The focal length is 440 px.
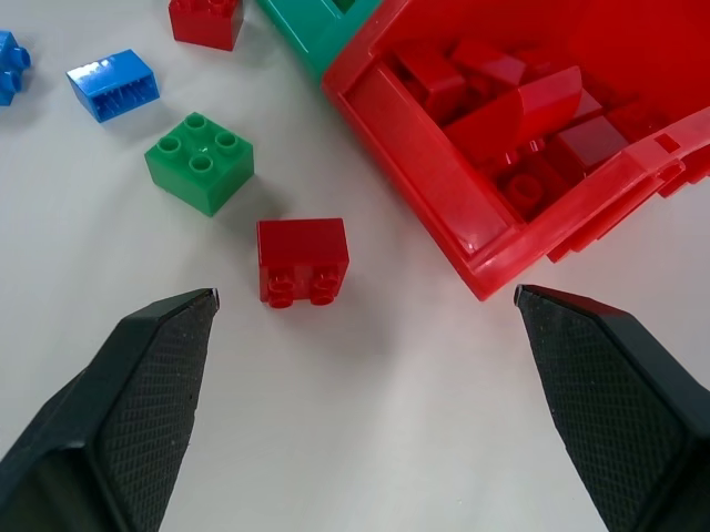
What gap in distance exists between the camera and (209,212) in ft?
0.609

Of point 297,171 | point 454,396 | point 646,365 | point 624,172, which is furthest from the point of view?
point 297,171

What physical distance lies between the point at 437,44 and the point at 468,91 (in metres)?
0.026

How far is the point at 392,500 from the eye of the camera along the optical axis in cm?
14.6

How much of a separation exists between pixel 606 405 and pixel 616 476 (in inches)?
0.42

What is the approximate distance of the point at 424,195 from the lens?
0.181 m

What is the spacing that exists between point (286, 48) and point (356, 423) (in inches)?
8.09

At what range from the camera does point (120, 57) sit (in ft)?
0.669

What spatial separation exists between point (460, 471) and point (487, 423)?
2.1 cm

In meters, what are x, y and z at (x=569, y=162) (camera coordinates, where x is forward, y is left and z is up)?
(0.175, -0.089, 0.041)

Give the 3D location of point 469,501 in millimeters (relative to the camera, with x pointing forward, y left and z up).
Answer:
(149, -41, -81)

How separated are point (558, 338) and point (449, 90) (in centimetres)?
13.3

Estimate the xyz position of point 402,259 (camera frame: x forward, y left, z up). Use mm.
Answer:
(192, -23, 2)

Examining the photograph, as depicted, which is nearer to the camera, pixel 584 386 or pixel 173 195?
pixel 584 386

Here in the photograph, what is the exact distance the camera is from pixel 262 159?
8.19 inches

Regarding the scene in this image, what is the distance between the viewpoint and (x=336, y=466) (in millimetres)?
149

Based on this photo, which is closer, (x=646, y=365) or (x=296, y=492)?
(x=646, y=365)

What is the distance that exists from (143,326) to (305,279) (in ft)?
0.300

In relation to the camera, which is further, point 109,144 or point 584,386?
point 109,144

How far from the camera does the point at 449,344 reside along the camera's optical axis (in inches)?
6.96

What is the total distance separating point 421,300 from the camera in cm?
18.4

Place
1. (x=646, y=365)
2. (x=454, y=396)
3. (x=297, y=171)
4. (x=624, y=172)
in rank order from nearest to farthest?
(x=646, y=365)
(x=624, y=172)
(x=454, y=396)
(x=297, y=171)

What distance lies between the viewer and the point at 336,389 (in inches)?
6.37
